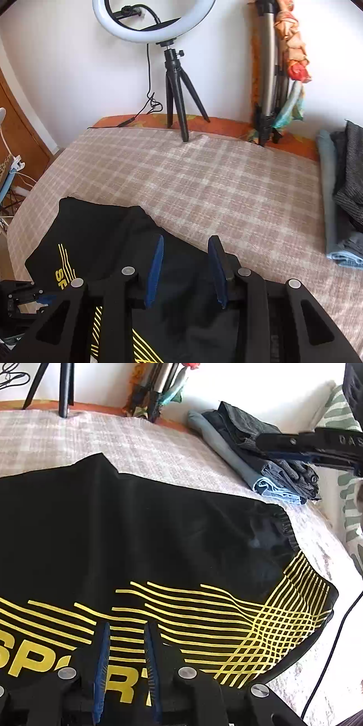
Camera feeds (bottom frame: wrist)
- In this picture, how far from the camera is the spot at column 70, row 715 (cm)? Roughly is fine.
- approx. 5 cm
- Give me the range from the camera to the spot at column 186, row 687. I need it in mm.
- approx. 69 mm
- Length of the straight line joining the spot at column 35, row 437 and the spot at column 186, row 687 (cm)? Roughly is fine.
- approx. 33 cm
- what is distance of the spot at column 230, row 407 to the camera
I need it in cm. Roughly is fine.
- approx. 48 cm
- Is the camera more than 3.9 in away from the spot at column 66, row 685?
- no
